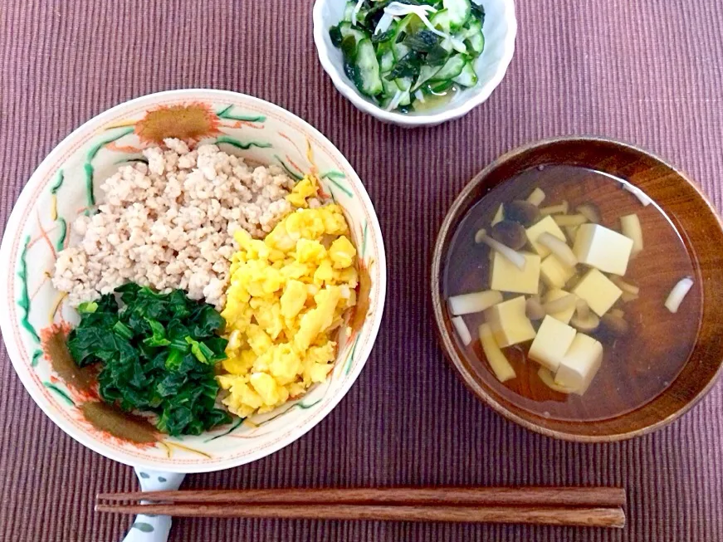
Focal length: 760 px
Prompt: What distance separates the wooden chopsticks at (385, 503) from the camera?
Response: 30.6 cm

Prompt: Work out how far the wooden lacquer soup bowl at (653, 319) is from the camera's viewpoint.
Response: 31.4 cm

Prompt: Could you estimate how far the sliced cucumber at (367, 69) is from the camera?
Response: 30.9 cm

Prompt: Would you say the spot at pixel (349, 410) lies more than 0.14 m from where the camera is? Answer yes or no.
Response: yes

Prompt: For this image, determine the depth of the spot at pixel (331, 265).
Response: 29.7 cm

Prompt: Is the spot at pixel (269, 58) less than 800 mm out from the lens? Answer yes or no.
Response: yes

